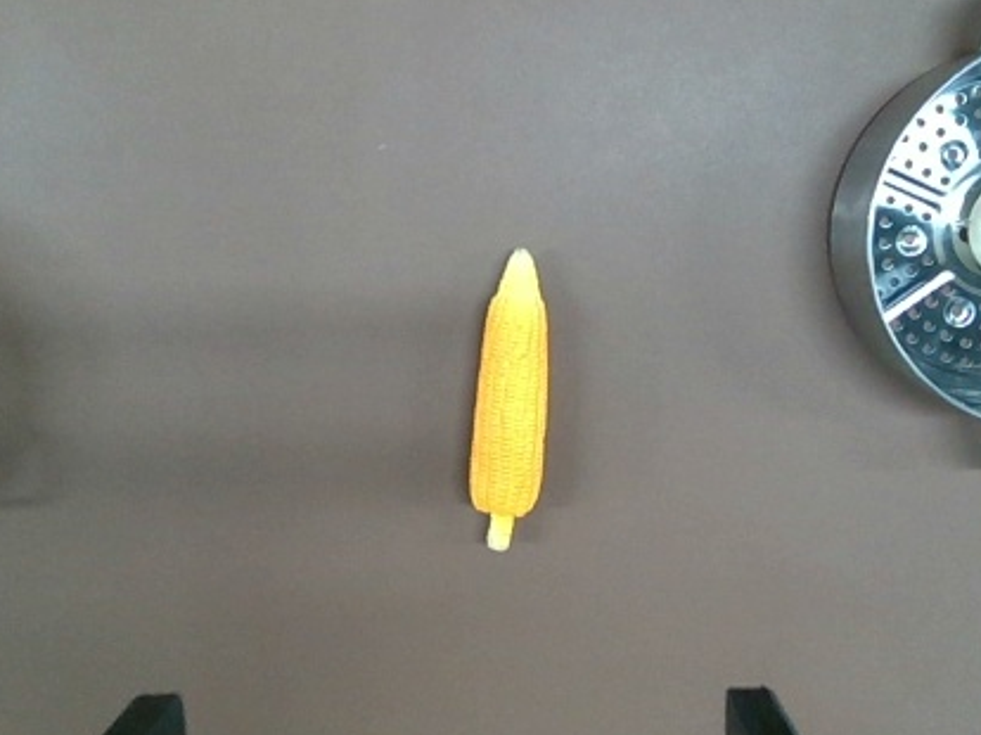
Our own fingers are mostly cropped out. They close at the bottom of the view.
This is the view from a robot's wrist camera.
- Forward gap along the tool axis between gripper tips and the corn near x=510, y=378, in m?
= 0.446
